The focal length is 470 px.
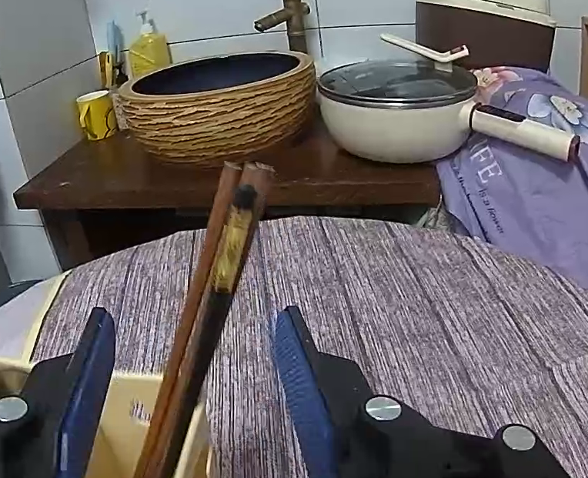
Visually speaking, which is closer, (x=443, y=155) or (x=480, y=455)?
(x=480, y=455)

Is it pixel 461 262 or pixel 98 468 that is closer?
pixel 98 468

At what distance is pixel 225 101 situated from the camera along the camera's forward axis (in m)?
0.73

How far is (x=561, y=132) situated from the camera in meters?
0.60

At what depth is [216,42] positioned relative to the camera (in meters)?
1.08

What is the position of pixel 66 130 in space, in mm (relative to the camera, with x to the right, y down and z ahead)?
(-528, -253, 998)

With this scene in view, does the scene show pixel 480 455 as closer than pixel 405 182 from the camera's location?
Yes

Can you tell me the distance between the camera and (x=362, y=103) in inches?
27.53

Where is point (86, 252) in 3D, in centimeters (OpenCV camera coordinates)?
(-41.8, 3.1, 89.8)

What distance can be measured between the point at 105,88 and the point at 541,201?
1.02 meters

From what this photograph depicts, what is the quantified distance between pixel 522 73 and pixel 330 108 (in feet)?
1.27

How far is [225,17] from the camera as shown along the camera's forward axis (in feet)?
3.43

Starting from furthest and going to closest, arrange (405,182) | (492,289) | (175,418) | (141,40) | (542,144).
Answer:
(141,40) → (405,182) → (542,144) → (492,289) → (175,418)

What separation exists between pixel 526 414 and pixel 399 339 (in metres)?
0.14

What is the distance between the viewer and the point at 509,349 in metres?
0.41

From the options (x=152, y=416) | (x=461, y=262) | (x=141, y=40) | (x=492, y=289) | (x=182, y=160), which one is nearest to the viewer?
(x=152, y=416)

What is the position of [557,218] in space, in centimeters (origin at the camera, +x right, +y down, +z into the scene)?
(39.7, -2.0, 62.8)

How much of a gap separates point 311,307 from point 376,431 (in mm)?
406

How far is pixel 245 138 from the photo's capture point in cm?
78.1

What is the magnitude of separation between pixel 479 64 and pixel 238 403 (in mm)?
748

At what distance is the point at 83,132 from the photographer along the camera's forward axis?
41.85 inches

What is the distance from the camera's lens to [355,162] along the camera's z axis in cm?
79.5

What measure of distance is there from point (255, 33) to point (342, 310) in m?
0.82
